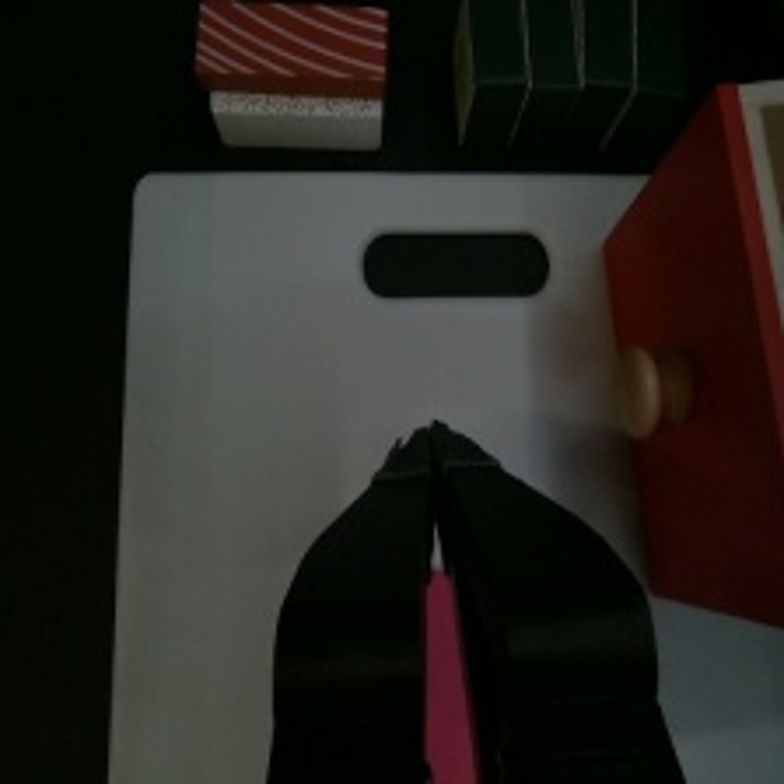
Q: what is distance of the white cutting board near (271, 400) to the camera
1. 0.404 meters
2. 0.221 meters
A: 2
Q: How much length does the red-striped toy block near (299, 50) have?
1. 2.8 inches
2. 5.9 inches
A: 1
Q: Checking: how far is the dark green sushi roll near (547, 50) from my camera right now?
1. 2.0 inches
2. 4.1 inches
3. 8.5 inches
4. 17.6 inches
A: 3
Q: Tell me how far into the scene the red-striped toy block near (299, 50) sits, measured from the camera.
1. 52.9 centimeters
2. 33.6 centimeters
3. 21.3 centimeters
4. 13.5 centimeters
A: 3
